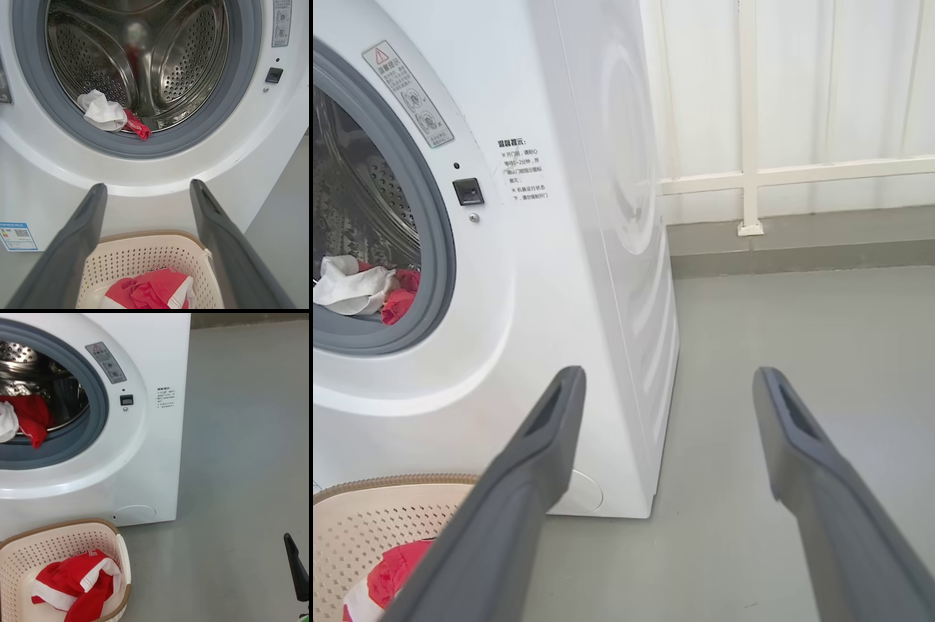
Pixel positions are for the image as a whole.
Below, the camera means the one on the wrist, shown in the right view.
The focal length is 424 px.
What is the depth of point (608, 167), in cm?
39.9
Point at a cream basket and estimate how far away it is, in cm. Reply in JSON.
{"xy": [320, 535], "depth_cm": 49.1}
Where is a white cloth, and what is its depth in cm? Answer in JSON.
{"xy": [348, 284], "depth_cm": 48.9}
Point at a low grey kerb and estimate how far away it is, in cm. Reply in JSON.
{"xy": [924, 233], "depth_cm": 98.1}
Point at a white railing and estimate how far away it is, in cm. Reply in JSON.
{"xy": [880, 165], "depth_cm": 97.3}
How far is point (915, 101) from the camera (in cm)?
91.8
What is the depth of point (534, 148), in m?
0.296
